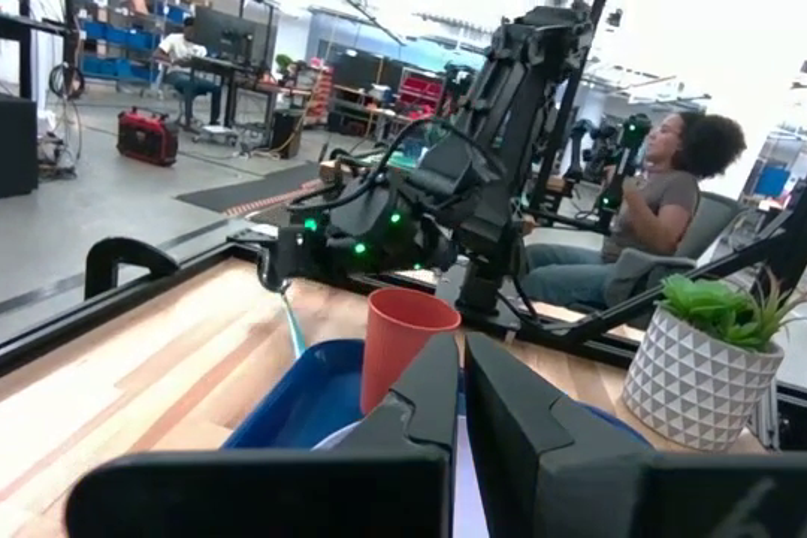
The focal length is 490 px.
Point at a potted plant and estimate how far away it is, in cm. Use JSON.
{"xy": [709, 359], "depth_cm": 48.2}
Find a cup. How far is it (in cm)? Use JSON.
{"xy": [422, 311], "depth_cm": 44.6}
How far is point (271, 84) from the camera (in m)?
5.044
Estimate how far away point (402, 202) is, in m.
0.476
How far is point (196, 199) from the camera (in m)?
3.551
